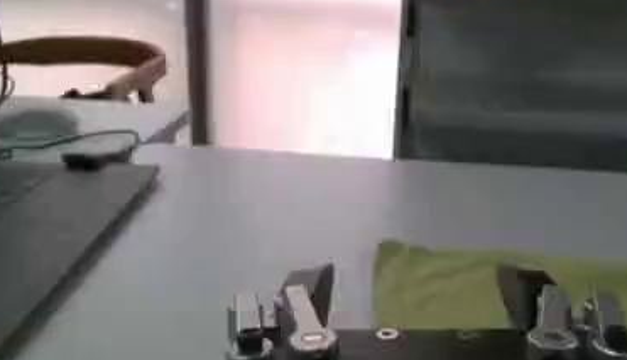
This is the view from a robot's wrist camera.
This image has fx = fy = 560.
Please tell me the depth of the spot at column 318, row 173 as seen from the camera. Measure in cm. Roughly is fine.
About 69 cm.
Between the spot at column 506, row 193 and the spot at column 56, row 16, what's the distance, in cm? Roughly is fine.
Looks like 182 cm.
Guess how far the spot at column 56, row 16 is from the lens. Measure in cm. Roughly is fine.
The camera is 197 cm from the spot at column 56, row 16.
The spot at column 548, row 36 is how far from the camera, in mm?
It's about 1479 mm away.
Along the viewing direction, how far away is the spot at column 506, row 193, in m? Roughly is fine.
Depth: 0.62 m.
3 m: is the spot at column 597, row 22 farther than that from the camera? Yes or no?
no
